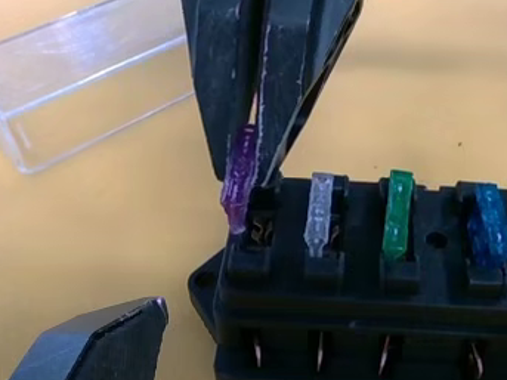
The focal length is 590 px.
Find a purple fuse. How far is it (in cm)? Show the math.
Position in the image: (243, 167)
Edges: (229, 229), (251, 125)
Size in pixels = √((251 - 229)² + (229 - 125)²) = 106 px
Physical size ≈ 2.2 cm
Distance from the camera = focal length × physical size / size in pixels = 590 × 2.2 / 106 = 12.2 cm
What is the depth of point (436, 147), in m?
0.188
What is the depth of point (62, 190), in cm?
17.9
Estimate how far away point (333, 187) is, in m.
0.129
